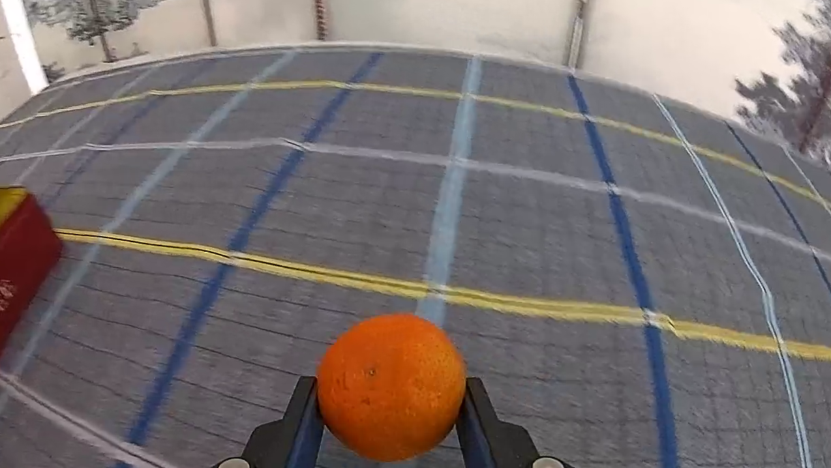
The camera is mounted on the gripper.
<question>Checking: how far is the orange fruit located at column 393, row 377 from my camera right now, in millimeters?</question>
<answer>99</answer>
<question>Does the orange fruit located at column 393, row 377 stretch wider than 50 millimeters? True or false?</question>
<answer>false</answer>
